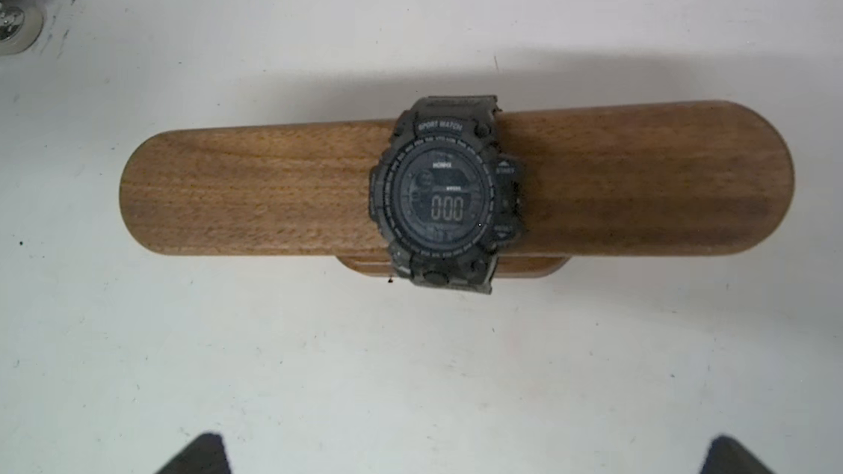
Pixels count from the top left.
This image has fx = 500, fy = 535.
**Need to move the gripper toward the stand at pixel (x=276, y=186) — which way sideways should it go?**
left

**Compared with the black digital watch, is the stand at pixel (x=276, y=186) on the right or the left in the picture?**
left

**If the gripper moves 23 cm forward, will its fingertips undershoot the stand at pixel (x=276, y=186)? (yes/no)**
no

